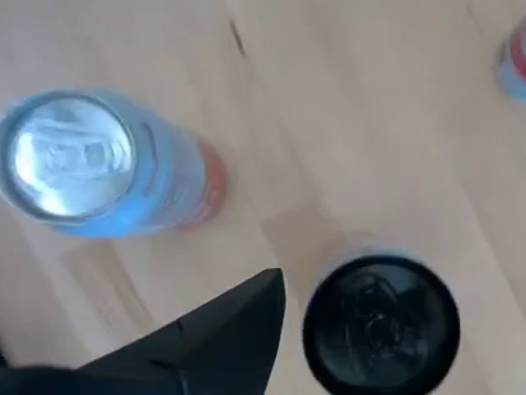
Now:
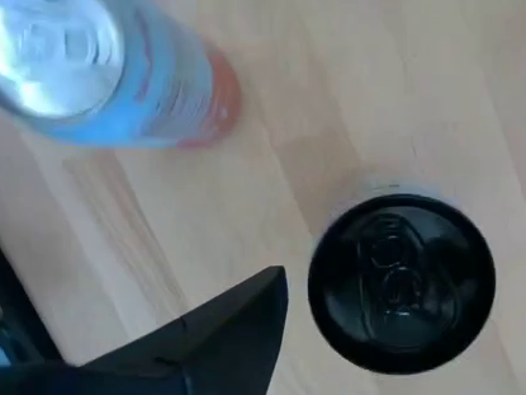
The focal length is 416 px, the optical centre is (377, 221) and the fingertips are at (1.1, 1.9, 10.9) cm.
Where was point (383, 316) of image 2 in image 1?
[367, 359]
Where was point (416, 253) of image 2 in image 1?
[392, 303]
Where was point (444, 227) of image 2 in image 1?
[412, 280]
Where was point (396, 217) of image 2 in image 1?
[371, 275]
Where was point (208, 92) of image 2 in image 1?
[201, 180]
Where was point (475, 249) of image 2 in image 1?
[441, 296]
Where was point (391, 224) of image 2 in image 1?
[368, 280]
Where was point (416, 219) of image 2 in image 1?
[389, 274]
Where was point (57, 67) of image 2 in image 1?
[77, 177]
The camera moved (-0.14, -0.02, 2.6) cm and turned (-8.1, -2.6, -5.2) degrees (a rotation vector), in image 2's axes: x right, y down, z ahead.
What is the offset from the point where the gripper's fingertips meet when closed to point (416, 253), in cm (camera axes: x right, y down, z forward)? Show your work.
In image 1: (392, 303)
Lens distortion: small, but the parallax is too slight for a reliable depth
Depth by eye ≈ 11.8 cm
Right of the camera = (x - centre x) × depth / focal length = (416 - 377) × 11.8 / 416 = 1.1 cm
Down from the camera = (y - centre y) × depth / focal length = (253 - 221) × 11.8 / 416 = 0.9 cm
Offset = (right, down, depth) - fingertips = (1.1, 0.9, 11.8) - (1.1, 1.9, 10.9) = (0.0, -1.0, 0.9) cm
Between the fingers? maybe
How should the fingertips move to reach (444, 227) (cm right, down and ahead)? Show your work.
In image 1: (412, 280)
Lens distortion: small
Corrected for the turn = (412, 280) rotated by (8.1, 2.6, 5.2) degrees = (428, 225)
Parallax in x = 428 - 444 = -16 px
Pixels from centre = 428 - 377 = 51 px
Depth = (focal length × move right - pixels from centre × move ahead) / parallax = (416 × (-0.14) - 51 × 2.6) / (-16) = (-58.24 - 132.6) / (-16) = -190.84 / (-16) = 11.9 cm
Right of the camera = (x - centre x) × depth / focal length = (444 - 377) × 11.9 / 416 = 1.9 cm
Down from the camera = (y - centre y) × depth / focal length = (227 - 221) × 11.9 / 416 = 0.2 cm
Offset = (right, down, depth) - fingertips = (1.9, 0.2, 11.9) - (1.1, 1.9, 10.9) = (0.8, -1.7, 1.0) cm
Between the fingers? no
